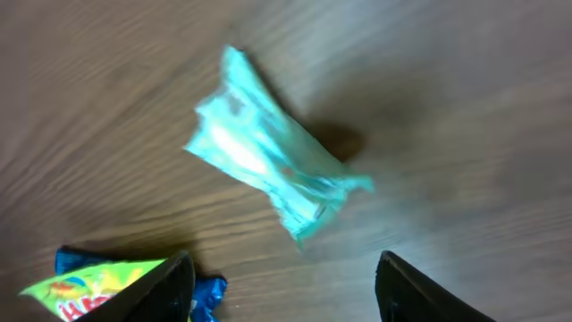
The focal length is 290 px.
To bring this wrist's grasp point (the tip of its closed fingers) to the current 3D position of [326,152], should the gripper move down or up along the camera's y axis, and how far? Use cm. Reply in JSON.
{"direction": "up", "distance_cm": 4.0}

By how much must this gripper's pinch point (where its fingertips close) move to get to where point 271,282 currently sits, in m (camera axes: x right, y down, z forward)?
(-0.011, 0.076, 0.167)

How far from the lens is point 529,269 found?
202 mm

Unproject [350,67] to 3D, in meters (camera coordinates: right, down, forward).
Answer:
(0.045, -0.061, 0.192)

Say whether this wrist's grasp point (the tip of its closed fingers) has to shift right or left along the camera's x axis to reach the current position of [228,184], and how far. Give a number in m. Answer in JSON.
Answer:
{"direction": "left", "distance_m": 0.046}

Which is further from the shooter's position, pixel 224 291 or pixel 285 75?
pixel 224 291

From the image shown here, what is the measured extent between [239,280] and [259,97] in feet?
0.565

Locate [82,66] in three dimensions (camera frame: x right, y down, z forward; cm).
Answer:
(-16.9, -7.8, 24.2)

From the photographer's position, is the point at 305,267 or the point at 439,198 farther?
the point at 305,267

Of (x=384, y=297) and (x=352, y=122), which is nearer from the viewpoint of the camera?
(x=384, y=297)

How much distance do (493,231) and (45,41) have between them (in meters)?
0.383

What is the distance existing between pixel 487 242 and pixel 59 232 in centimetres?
40.3

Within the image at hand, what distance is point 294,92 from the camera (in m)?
0.206

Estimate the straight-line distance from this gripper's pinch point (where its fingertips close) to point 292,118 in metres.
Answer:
0.131

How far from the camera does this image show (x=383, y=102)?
0.634ft

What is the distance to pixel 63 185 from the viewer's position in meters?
0.289

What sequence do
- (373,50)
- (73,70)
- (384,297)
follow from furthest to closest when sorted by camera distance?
(73,70) → (373,50) → (384,297)

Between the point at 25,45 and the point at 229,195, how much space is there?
0.220 metres

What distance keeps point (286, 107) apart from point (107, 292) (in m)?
0.224

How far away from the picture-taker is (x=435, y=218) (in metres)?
0.208

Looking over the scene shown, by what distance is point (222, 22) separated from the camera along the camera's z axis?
0.667ft

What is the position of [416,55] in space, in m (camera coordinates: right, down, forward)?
(0.084, -0.065, 0.180)

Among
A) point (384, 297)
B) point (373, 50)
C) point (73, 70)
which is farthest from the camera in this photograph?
point (73, 70)

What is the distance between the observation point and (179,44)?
216 mm

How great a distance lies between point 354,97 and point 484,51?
0.261 ft

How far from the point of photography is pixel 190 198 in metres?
0.255

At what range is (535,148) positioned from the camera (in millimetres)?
179
